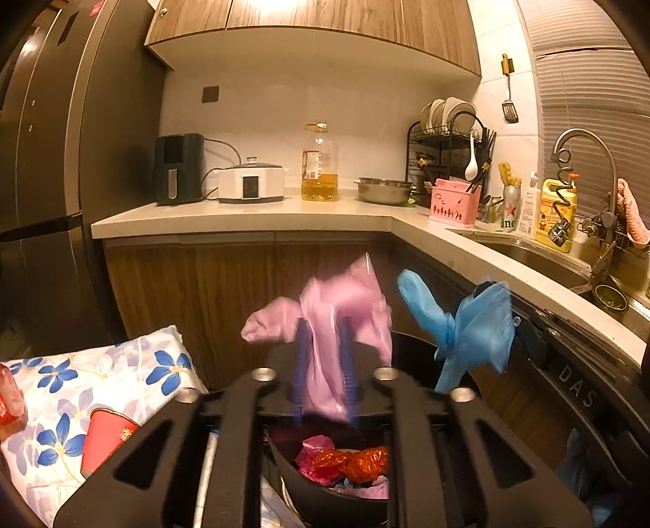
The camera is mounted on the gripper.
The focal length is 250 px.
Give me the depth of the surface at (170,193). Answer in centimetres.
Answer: The depth is 82.2 cm.
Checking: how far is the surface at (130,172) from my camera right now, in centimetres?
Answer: Around 76.1 cm.
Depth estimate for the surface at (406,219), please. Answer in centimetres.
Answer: 67.7 cm or so.
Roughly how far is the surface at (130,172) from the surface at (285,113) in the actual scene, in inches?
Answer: Best guess: 30.2 in.
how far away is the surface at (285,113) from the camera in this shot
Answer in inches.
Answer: It's about 41.3 in away.
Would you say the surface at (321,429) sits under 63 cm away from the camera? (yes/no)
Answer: Yes.
